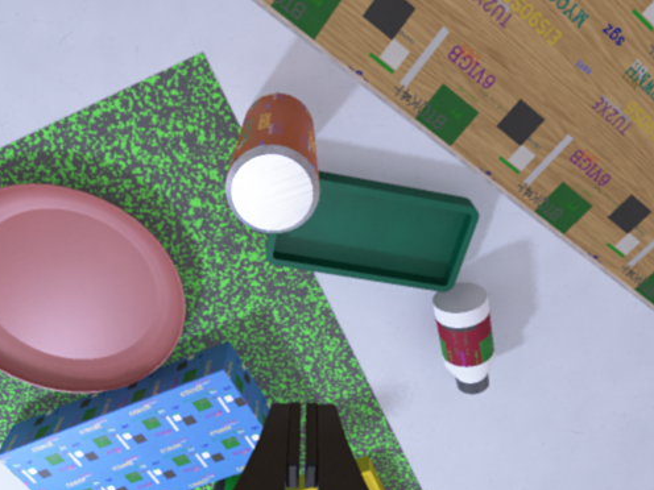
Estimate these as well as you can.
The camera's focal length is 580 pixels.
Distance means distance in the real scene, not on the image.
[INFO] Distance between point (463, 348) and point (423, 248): 92 mm
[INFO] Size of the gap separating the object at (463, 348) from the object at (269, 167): 168 mm
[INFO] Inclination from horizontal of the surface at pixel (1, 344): 21 degrees
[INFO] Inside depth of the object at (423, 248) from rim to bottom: 14 mm
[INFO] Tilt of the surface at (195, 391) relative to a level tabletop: 0 degrees
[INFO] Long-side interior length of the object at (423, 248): 150 mm
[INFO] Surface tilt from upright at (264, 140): 1 degree
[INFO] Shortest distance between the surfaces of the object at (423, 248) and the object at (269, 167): 5 mm
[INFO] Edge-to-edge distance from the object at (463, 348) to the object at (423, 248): 7 mm
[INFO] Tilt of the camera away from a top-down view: 27 degrees
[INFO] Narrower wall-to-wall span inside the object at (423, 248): 68 mm
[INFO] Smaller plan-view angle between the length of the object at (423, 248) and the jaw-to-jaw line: 10 degrees
